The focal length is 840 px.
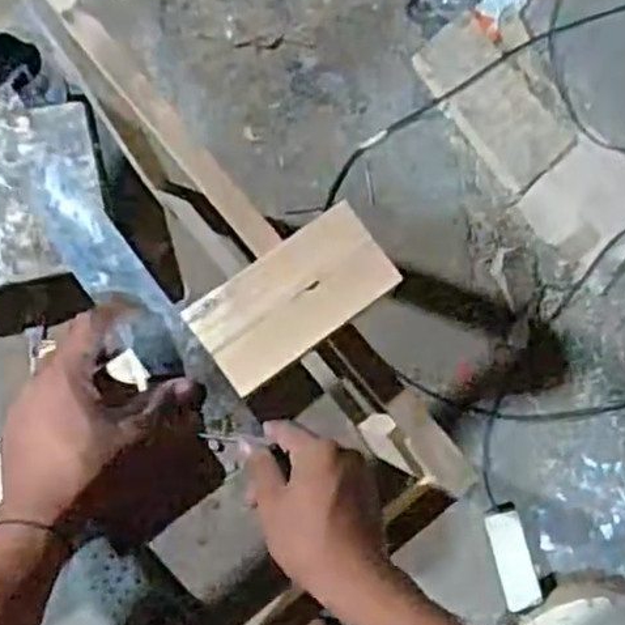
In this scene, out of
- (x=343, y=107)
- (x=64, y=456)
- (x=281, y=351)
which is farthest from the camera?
(x=343, y=107)

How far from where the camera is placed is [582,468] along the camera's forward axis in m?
1.405

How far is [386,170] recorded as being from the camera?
56.43 inches

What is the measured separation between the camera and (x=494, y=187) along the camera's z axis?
57.61 inches

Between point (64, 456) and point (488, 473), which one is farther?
point (488, 473)

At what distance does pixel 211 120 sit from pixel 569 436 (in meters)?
0.823

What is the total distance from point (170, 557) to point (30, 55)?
0.784 metres

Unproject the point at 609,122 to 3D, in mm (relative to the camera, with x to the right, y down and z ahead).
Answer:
(535, -341, 1505)

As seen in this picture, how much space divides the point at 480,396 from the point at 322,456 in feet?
3.148

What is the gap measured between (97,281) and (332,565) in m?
0.248

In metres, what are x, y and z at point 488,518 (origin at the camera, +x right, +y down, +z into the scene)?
(0.289, 0.339, 1.349)

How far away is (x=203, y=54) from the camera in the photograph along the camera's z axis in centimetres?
150.6

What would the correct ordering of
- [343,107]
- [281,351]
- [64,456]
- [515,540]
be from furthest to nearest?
[343,107], [515,540], [281,351], [64,456]

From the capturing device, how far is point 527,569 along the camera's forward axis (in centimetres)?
133.0

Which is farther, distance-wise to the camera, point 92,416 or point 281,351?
point 281,351

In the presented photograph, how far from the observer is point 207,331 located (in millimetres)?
576

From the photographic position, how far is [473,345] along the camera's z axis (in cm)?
142.4

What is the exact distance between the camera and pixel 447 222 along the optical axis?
143.6cm

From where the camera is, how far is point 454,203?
1445mm

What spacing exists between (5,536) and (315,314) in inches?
9.60

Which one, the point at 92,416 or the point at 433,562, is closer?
the point at 92,416

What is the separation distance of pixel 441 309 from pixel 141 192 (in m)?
0.537

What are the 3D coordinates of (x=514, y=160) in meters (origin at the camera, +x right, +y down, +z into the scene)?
(0.354, -0.266, 1.474)
